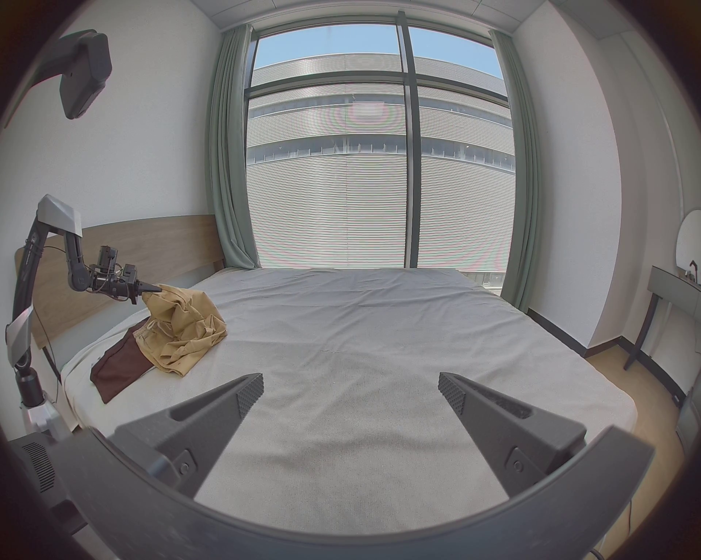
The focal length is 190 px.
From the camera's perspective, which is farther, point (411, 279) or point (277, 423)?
point (411, 279)

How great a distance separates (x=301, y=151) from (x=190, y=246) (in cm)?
110.8

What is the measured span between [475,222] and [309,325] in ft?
4.92

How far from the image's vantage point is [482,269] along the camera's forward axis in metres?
1.44

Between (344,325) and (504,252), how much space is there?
1618 mm

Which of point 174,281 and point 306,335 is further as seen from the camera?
point 174,281

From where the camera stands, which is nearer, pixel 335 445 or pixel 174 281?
pixel 335 445

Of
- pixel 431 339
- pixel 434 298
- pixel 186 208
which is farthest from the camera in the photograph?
pixel 186 208

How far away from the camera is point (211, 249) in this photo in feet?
4.34

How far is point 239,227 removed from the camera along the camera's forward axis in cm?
136.8

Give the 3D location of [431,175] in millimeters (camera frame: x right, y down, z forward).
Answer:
(623, -796, 1261)

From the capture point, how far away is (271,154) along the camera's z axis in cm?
129.2

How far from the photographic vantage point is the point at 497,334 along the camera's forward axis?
1.797 ft

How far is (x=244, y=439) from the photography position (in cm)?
26.0

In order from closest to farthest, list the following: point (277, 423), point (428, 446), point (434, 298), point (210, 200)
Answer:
point (428, 446) < point (277, 423) < point (434, 298) < point (210, 200)

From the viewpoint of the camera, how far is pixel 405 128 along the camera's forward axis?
125.3 centimetres

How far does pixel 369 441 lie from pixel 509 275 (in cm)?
172.1

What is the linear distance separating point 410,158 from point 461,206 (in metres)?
0.55

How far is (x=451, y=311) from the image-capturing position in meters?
0.73

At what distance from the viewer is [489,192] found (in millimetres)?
1251

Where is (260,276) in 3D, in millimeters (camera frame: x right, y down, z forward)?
(-624, -24, 1255)

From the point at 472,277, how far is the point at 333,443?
1.66 m

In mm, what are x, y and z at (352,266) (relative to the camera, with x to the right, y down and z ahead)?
(20, -117, 1576)
